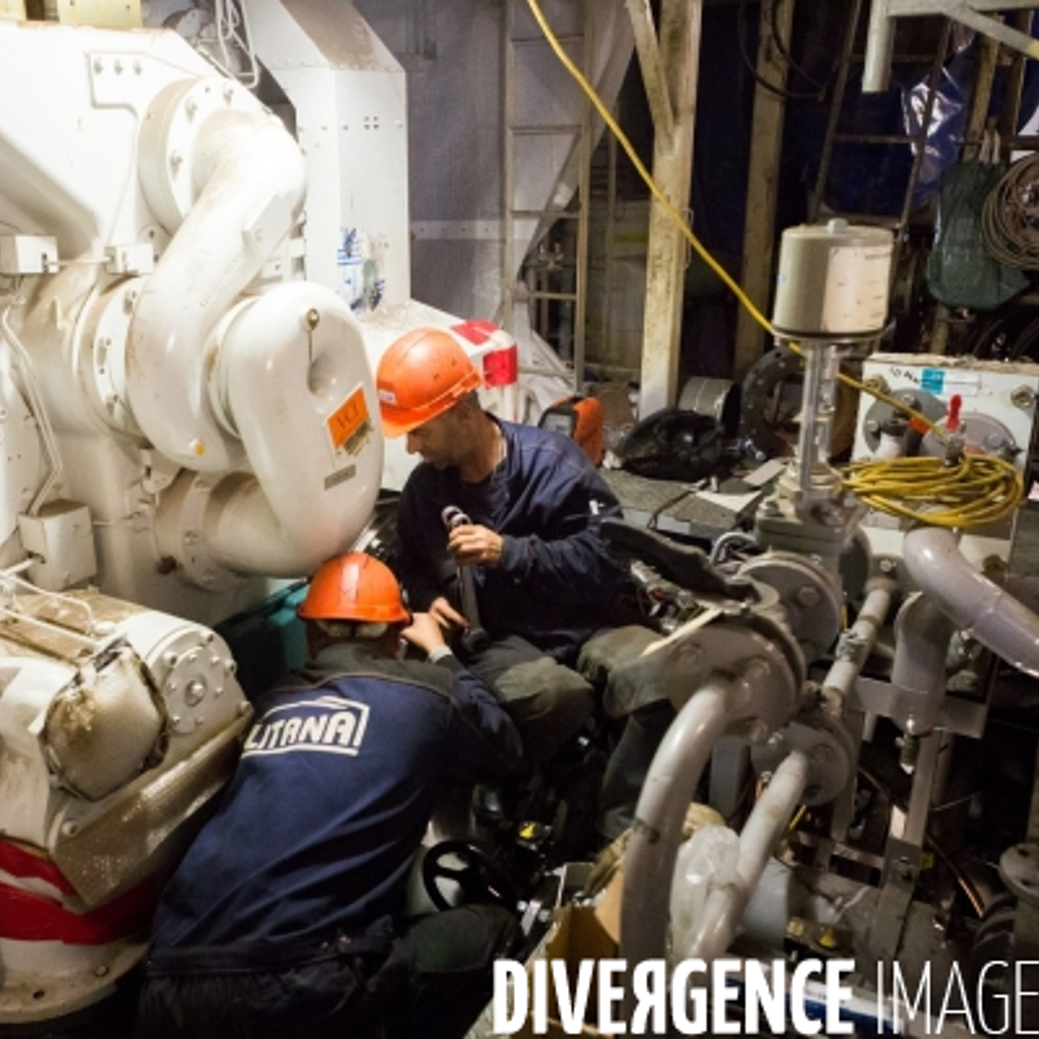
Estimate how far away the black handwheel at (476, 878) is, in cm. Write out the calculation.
Opposite edges: (422, 880), (514, 880)
Physical size ≈ 22.9 cm
Size in pixels = 514 − 422 = 92 px
Focal length ≈ 1050 px
Distance from the camera = focal length × physical size / size in pixels = 1050 × 22.9 / 92 = 261.4 cm
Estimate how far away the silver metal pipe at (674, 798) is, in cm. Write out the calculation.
Opposite edges: (707, 682), (630, 961)
Physical size ≈ 38.2 cm
Size in pixels = √((707 − 630)² + (961 − 682)²) = 289 px
Distance from the camera = focal length × physical size / size in pixels = 1050 × 38.2 / 289 = 138.8 cm
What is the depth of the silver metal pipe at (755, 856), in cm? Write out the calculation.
Opposite edges: (802, 751), (700, 959)
Physical size ≈ 33.3 cm
Size in pixels = √((802 − 700)² + (959 − 751)²) = 232 px
Distance from the camera = focal length × physical size / size in pixels = 1050 × 33.3 / 232 = 150.7 cm
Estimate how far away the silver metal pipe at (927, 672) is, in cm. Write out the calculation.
Opposite edges: (928, 596), (908, 733)
Physical size ≈ 24.7 cm
Size in pixels = √((928 − 908)² + (733 − 596)²) = 138 px
Distance from the camera = focal length × physical size / size in pixels = 1050 × 24.7 / 138 = 187.9 cm
